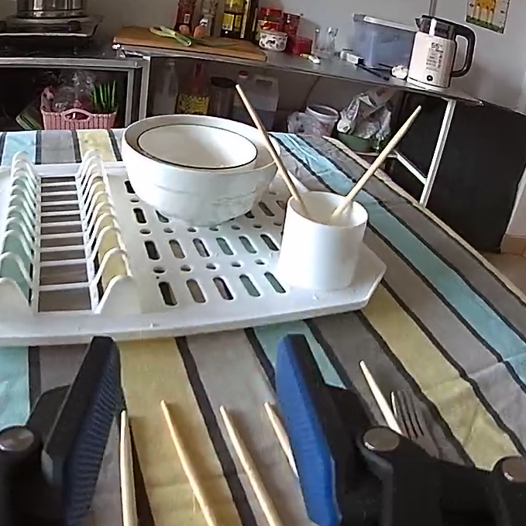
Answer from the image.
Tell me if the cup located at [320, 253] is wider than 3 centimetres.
Yes

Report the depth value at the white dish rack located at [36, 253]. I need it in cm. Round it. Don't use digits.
Thirty-nine centimetres

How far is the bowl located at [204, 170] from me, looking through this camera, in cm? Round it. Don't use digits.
Forty-one centimetres

